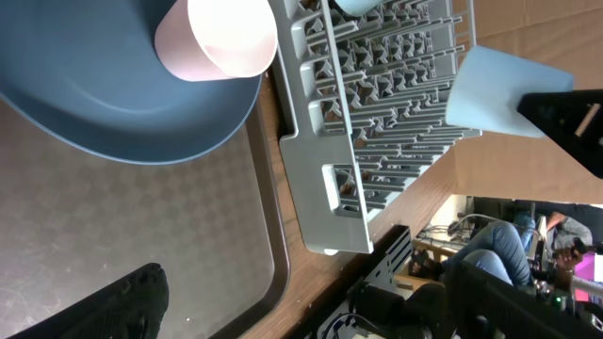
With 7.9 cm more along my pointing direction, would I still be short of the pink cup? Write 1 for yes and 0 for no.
1
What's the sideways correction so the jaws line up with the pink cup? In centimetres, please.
left 6.0
